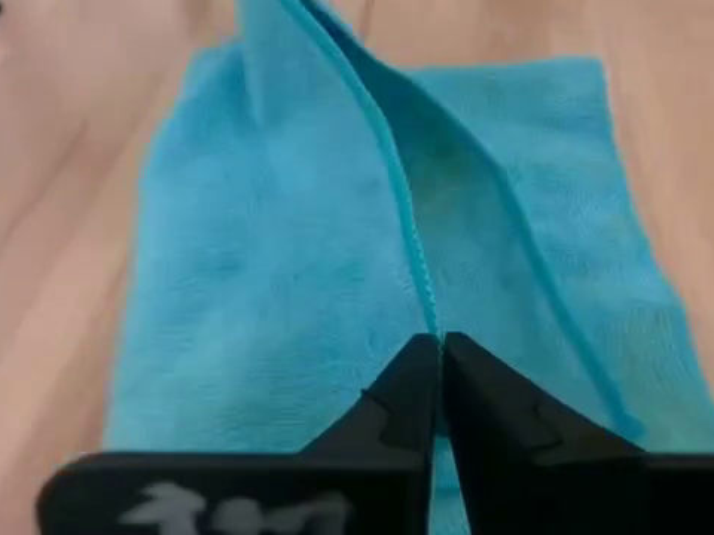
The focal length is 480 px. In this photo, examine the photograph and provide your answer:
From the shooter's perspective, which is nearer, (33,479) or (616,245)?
(33,479)

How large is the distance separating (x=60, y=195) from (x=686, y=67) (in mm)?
285

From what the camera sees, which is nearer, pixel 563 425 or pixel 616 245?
pixel 563 425

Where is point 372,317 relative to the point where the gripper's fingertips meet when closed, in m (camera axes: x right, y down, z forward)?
(-0.013, -0.003, 0.043)

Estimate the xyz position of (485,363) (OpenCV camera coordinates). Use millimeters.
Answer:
(23, 17, 85)

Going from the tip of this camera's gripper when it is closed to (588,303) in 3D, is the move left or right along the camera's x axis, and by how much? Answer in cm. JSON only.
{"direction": "right", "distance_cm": 5.8}

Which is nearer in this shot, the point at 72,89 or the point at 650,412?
the point at 650,412

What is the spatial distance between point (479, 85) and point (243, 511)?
0.217 m

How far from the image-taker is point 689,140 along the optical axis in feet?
0.624

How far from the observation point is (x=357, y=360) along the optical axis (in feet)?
0.474

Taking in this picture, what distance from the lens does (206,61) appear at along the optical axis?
0.237m

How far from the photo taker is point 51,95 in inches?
9.48

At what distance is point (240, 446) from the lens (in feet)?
0.444

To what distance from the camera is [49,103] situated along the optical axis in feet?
0.781

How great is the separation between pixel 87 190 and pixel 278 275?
0.323ft

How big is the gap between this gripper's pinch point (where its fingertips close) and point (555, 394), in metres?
0.052

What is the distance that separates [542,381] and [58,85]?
259 mm

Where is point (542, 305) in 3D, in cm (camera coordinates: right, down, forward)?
(6.0, 1.2, 15.2)

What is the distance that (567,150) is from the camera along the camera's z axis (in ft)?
0.628

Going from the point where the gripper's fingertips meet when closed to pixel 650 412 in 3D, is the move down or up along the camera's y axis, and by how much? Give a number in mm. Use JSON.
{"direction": "down", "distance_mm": 23}

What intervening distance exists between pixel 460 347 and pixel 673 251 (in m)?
0.116

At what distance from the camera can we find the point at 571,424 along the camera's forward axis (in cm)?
6.1

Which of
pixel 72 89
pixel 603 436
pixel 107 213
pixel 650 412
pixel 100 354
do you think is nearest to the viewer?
pixel 603 436

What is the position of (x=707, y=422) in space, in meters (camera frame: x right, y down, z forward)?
(0.100, 0.044, 0.129)

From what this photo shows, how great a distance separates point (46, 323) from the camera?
0.169 metres

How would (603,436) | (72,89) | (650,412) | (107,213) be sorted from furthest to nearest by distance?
1. (72,89)
2. (107,213)
3. (650,412)
4. (603,436)

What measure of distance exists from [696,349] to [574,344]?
1.51 inches
